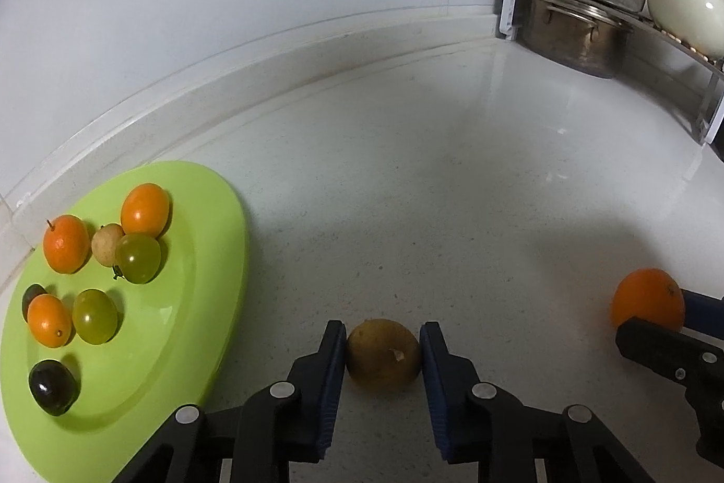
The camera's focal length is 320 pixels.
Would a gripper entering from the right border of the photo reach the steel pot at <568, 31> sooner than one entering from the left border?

yes

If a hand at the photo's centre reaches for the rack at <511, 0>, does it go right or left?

right

